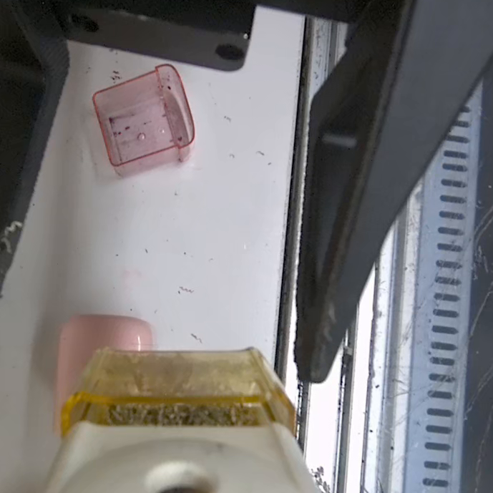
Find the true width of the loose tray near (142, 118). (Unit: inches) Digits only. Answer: 2.6
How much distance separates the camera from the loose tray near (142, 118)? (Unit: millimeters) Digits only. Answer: 349
